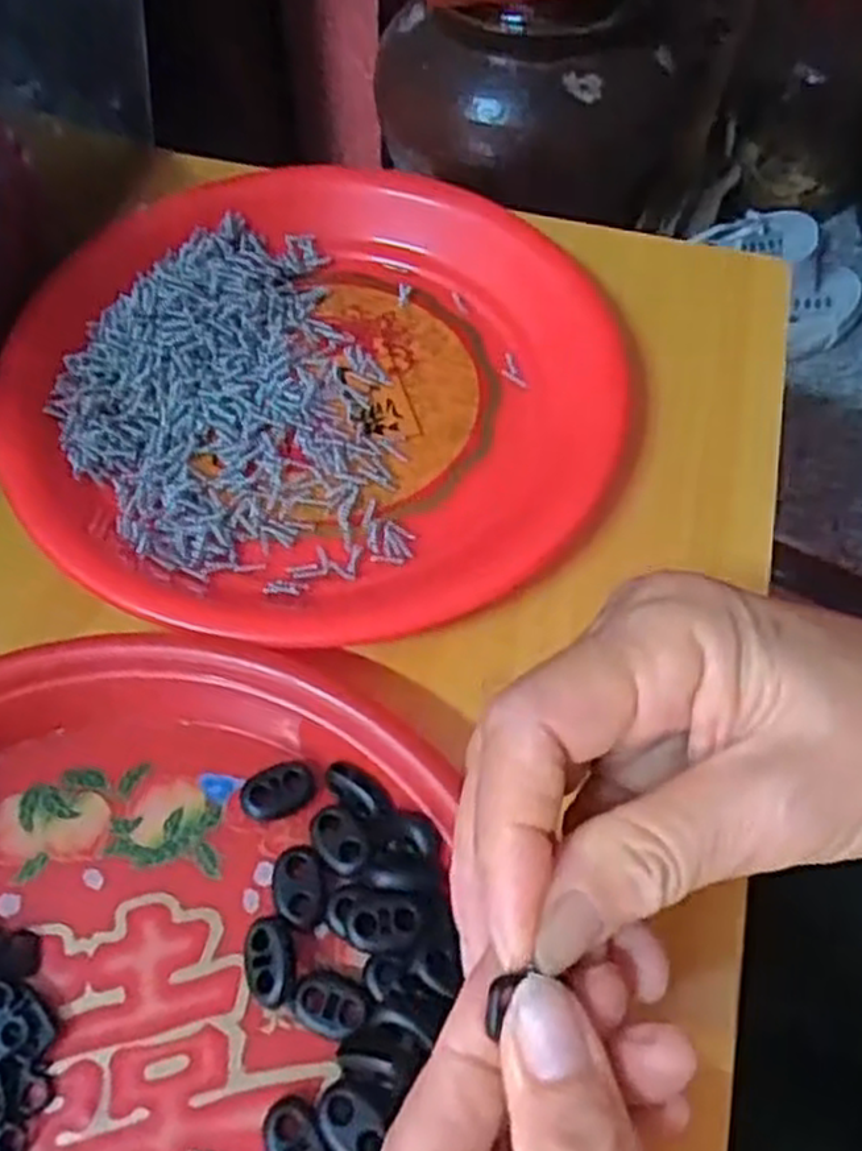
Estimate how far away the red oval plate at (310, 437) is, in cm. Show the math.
Opposite edges: (0, 415), (630, 415)
True size ≈ 25.2 cm
Size in pixels = 630 - 0 = 630 px
Focal length ≈ 950 px
Distance from the camera = focal length * true size / size in pixels = 950 * 25.2 / 630 = 38.0 cm
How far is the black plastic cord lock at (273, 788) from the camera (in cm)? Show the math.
Opposite edges: (241, 808), (315, 776)
True size ≈ 2.4 cm
Size in pixels = sqrt((315 - 241)^2 + (808 - 776)^2) = 81 px
Distance from the camera = focal length * true size / size in pixels = 950 * 2.4 / 81 = 28.1 cm
